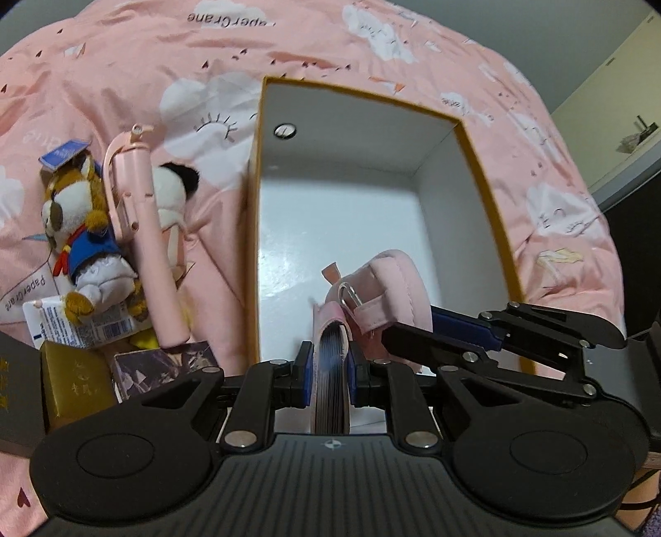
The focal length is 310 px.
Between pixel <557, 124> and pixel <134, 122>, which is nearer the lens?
pixel <134, 122>

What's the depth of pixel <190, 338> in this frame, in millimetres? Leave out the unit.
247

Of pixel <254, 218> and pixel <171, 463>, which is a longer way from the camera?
pixel <254, 218>

